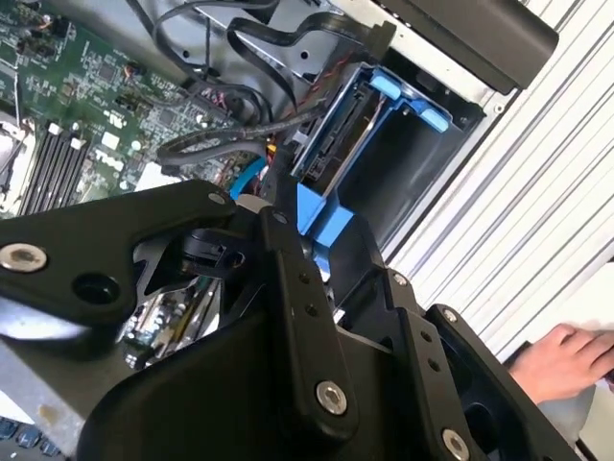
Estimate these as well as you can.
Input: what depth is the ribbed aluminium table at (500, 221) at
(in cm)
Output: 38.6 centimetres.
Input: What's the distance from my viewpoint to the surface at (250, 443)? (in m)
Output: 0.060 metres.
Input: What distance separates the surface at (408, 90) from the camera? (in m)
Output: 0.204 metres.
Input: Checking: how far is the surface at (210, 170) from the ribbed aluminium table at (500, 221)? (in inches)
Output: 11.5 inches.
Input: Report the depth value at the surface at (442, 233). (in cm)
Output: 39.4 centimetres.
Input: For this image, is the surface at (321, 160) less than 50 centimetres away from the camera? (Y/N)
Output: Y.
